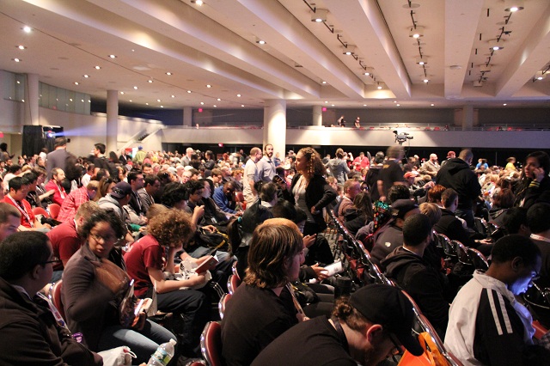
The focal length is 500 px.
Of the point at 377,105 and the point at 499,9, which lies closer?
the point at 499,9

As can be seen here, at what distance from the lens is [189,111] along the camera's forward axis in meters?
32.5

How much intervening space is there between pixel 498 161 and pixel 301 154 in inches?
945

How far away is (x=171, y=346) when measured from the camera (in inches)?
111

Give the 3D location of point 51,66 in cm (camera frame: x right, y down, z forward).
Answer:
(-782, -407, 1731)

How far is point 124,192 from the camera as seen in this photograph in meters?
5.25

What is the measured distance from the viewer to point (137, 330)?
3064 millimetres

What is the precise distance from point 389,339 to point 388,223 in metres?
2.87

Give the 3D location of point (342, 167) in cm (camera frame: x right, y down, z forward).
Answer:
(177, -39, 1299)

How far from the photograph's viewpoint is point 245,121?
109 feet

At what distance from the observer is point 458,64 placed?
43.6 feet

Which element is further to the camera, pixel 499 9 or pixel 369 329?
pixel 499 9

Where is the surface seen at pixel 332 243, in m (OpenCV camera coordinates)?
(1.00, 1.06, 8.65)

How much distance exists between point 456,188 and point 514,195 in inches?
40.2

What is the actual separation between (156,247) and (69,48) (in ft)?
39.1

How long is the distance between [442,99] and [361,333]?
2192 cm

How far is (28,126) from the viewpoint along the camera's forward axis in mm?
17656

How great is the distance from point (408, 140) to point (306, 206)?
65.3ft

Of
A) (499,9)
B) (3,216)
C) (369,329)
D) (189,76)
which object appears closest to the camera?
(369,329)

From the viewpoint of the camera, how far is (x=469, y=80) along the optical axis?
1908 centimetres

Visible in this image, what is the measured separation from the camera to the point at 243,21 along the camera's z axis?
9.59 meters

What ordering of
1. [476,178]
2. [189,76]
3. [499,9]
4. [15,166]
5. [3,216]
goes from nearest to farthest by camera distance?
[3,216] → [476,178] → [15,166] → [499,9] → [189,76]

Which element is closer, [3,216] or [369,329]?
[369,329]
